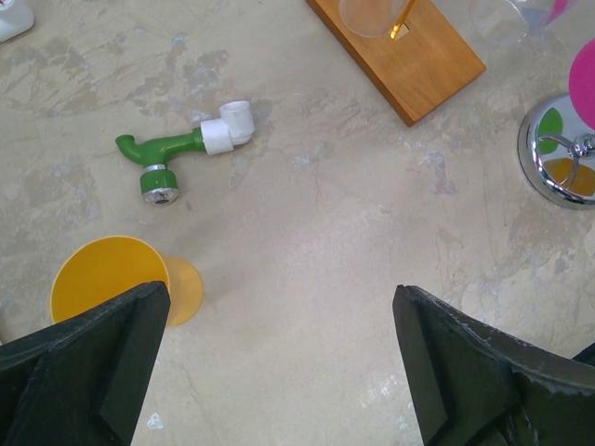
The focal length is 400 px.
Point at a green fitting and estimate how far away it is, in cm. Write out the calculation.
Position in the image: (151, 153)
Opposite edges: (159, 139), (165, 203)
Apparent size = √((165 − 159)² + (203 − 139)²) = 64 px
True size ≈ 7.1 cm
Distance = focal length × true size ÷ apparent size = 400 × 7.1 ÷ 64 = 44.4 cm
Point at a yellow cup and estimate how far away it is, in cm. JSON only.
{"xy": [115, 262], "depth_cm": 31.1}
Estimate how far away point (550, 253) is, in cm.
47.8
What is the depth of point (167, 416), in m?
0.421
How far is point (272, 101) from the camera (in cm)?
47.9
